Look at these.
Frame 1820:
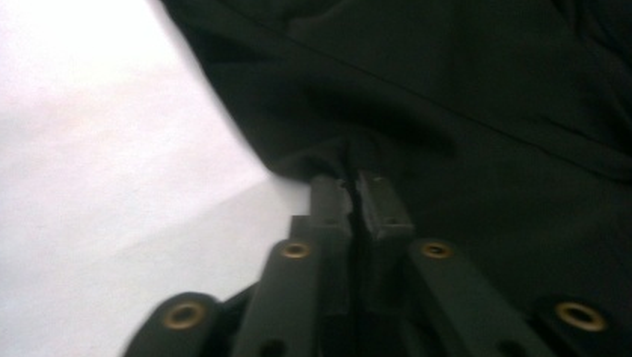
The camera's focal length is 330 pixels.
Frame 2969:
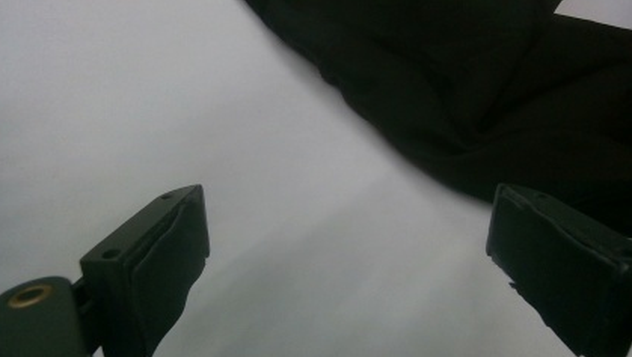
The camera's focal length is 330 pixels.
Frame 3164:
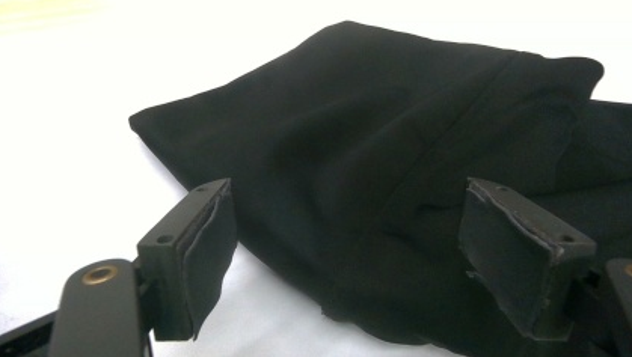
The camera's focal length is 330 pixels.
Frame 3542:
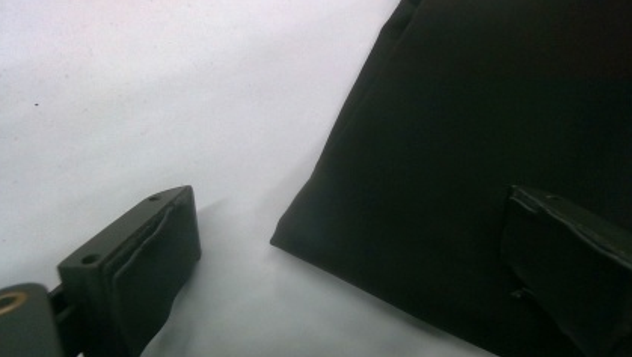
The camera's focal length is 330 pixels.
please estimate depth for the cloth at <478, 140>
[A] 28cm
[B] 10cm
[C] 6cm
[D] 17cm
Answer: B
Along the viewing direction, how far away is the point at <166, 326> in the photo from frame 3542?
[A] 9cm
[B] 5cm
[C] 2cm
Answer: A
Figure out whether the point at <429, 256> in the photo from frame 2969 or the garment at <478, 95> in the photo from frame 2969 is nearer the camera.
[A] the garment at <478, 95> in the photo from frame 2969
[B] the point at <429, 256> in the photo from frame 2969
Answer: B
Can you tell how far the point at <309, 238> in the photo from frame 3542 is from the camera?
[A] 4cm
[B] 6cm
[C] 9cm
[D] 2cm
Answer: C
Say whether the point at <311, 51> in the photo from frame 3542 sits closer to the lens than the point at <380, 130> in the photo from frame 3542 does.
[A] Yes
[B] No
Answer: B
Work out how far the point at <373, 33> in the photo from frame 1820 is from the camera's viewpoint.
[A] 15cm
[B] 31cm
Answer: A
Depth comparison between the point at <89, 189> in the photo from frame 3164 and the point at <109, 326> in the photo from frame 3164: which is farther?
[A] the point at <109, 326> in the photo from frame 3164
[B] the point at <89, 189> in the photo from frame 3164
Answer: B
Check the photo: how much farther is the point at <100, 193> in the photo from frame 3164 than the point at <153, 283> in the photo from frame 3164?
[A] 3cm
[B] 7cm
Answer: B
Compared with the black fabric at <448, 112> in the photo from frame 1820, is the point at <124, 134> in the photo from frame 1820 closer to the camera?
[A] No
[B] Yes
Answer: B
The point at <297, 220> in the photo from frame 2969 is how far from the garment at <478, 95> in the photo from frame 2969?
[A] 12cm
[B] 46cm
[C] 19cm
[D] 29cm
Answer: A
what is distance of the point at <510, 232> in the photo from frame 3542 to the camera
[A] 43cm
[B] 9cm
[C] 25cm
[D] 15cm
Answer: B
